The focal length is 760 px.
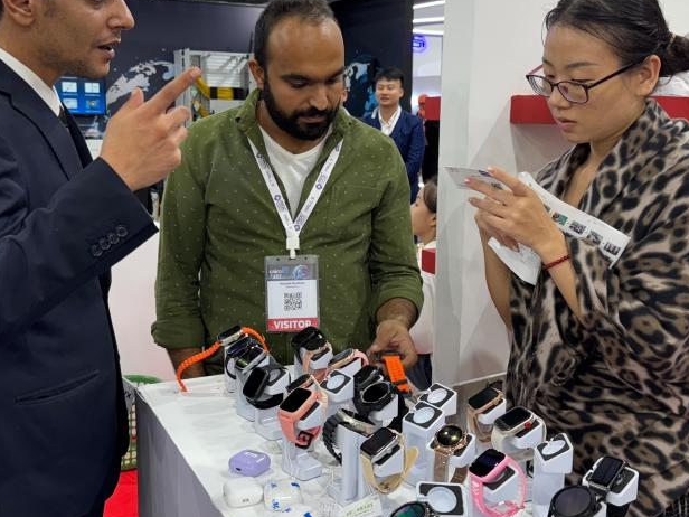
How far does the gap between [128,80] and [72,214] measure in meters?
6.32

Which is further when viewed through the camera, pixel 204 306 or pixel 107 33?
pixel 204 306

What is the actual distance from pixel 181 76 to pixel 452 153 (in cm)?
106

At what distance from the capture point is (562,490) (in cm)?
93

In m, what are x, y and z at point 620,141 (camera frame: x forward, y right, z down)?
(1.38, 0.51, -0.21)

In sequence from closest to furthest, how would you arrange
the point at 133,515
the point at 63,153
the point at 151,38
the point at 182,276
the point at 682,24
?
1. the point at 63,153
2. the point at 182,276
3. the point at 682,24
4. the point at 133,515
5. the point at 151,38

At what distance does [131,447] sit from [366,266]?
192 centimetres

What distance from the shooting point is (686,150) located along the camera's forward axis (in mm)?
1306

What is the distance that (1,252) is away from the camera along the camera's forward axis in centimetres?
100

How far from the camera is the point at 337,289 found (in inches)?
71.7

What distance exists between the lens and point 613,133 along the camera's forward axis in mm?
1396

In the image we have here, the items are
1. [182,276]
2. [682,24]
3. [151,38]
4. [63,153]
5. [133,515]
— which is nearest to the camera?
[63,153]

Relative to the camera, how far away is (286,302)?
1.74 meters

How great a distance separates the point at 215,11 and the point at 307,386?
6539 mm

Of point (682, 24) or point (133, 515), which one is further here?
point (133, 515)

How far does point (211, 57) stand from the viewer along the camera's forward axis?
7121mm

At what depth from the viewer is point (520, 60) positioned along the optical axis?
1.99 m

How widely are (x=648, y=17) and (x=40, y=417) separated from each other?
48.2 inches

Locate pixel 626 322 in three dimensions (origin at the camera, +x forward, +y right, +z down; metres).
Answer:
(1.28, 0.48, 0.11)

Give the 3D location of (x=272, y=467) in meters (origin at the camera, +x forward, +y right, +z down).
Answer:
(1.28, -0.12, 0.35)

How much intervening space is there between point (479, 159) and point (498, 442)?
3.45 ft

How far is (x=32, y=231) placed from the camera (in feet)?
3.34

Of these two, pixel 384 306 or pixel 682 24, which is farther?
pixel 682 24
